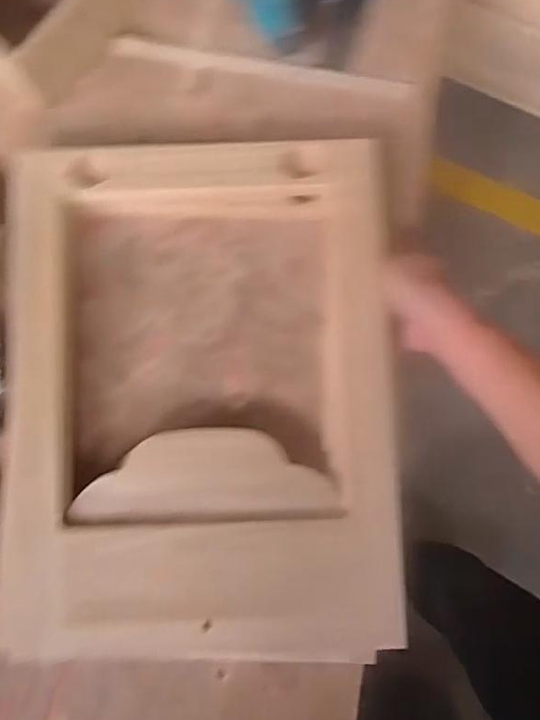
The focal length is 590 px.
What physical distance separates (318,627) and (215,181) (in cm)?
44.3

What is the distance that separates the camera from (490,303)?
50.14 inches

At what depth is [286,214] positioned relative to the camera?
1.942 ft

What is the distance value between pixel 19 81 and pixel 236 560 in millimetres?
510

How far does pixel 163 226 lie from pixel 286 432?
0.242 m

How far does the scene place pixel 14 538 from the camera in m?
0.562

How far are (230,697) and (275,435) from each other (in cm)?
25.3

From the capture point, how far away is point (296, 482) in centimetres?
57.6

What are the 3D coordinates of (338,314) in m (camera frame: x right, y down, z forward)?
(0.066, -0.045, 0.576)

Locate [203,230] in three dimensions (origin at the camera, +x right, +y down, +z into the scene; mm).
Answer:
(-69, -134, 602)

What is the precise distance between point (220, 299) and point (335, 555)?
0.273 metres

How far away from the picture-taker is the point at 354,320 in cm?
56.5

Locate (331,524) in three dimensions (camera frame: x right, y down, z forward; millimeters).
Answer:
(58, 154, 568)

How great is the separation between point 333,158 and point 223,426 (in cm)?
28.8

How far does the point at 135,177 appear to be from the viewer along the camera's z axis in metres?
0.582

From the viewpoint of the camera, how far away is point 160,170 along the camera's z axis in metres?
0.583

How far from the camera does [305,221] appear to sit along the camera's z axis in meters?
0.588

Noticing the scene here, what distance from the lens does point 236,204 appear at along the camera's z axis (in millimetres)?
596
